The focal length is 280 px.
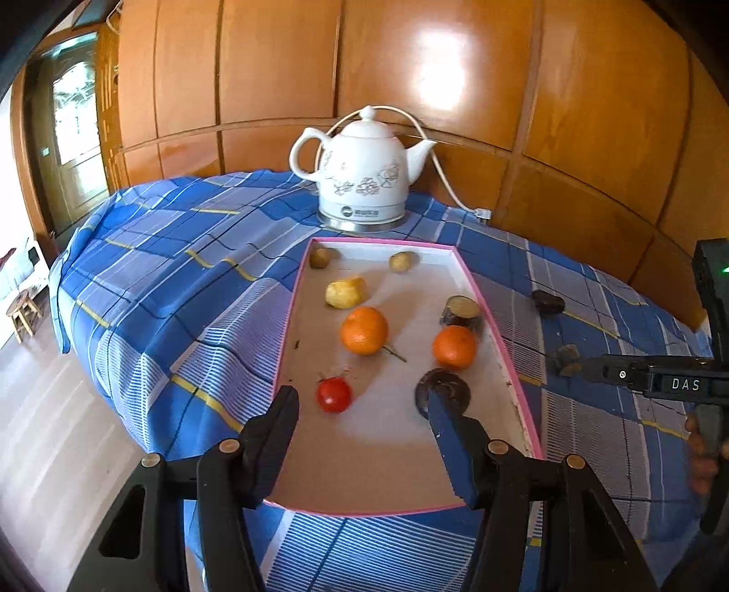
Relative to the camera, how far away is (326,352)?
9.84 inches

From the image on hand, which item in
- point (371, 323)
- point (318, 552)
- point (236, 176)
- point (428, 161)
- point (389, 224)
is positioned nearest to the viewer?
point (318, 552)

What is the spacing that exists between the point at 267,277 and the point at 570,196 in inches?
23.08

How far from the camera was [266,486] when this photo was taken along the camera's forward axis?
0.209 feet

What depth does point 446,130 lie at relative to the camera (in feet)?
1.473

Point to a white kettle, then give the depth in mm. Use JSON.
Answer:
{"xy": [362, 173], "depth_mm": 372}

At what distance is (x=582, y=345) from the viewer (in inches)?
11.40

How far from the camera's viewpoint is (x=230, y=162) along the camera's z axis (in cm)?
67.5

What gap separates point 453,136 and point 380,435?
1.799 feet

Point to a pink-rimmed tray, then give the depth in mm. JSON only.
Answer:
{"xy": [290, 338], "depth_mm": 238}

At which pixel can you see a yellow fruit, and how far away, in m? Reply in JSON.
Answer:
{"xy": [345, 293], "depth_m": 0.279}

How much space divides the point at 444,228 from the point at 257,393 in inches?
16.23

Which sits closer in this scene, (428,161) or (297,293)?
(297,293)

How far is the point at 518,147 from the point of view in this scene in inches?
16.18

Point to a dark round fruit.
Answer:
(449,387)

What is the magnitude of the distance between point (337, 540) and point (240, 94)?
2.921ft

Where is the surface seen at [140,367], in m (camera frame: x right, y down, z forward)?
(-0.209, 0.047, 0.200)

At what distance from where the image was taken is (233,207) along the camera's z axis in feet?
1.634

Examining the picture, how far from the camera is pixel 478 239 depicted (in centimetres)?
45.4

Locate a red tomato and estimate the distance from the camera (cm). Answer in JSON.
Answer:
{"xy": [334, 395], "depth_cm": 19.7}

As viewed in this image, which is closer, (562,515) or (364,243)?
(562,515)

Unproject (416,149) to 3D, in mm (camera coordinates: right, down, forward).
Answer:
(88, -271, 387)
